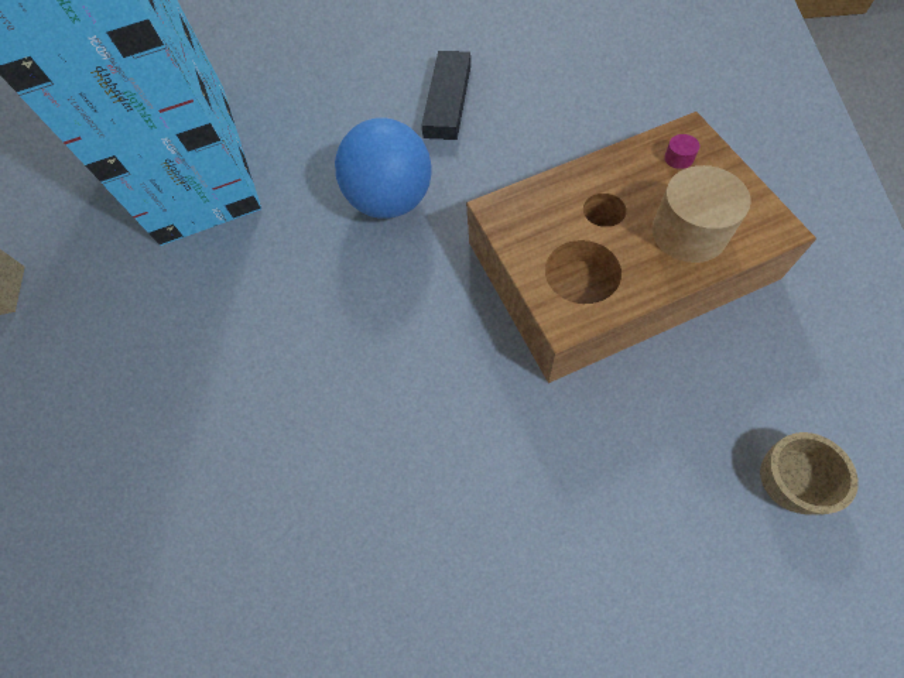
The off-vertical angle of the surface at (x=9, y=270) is 0°.
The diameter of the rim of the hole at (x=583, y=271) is 3.8 centimeters.
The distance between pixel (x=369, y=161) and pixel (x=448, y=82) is 12.3 centimeters.
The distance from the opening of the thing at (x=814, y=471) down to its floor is 1.5 centimeters.
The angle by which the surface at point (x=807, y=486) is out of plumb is 90°.
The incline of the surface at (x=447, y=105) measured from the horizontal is 0°.
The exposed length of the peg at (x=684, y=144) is 1.0 centimeters.
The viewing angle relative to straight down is 26°.
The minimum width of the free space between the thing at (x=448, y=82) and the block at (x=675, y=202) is 8.1 centimeters.
